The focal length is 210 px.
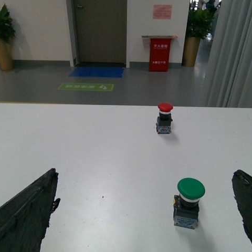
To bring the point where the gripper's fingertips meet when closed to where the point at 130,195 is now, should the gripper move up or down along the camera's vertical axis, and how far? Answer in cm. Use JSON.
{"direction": "down", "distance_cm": 10.1}

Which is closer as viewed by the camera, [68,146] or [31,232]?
[31,232]

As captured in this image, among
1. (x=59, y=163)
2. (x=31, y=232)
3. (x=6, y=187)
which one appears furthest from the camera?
(x=59, y=163)

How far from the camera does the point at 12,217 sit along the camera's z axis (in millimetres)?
66

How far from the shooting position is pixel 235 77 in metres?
1.352

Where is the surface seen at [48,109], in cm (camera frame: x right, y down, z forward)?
(-25.2, -5.4, 67.7)

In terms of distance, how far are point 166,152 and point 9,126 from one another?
1.439ft

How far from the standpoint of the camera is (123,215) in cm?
33.4

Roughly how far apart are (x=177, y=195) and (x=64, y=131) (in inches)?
14.14

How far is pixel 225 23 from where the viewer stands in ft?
4.951

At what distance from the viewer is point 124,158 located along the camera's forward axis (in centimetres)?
46.1

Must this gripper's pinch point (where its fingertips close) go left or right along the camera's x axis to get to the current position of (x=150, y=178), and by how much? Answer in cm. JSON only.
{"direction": "right", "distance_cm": 4.1}

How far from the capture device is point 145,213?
0.339 meters

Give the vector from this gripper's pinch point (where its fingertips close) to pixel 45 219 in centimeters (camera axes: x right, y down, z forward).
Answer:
(-4.1, 1.5, -1.4)

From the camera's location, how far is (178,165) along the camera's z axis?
1.451 feet

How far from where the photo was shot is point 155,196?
369mm

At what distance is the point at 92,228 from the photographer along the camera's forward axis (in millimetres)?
314

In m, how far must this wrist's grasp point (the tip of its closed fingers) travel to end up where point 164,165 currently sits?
0.355

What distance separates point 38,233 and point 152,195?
0.312 m

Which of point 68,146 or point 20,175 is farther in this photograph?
point 68,146

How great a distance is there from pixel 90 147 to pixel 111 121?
134 mm

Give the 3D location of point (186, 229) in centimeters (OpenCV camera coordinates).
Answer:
(9.2, 15.7, 31.2)

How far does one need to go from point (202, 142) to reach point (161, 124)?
4.35 inches

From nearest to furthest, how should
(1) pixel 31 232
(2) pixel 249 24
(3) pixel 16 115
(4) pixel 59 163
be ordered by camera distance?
(1) pixel 31 232 → (4) pixel 59 163 → (3) pixel 16 115 → (2) pixel 249 24

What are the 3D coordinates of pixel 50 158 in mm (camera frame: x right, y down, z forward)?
(-167, 73, 459)

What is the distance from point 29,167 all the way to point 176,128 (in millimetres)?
375
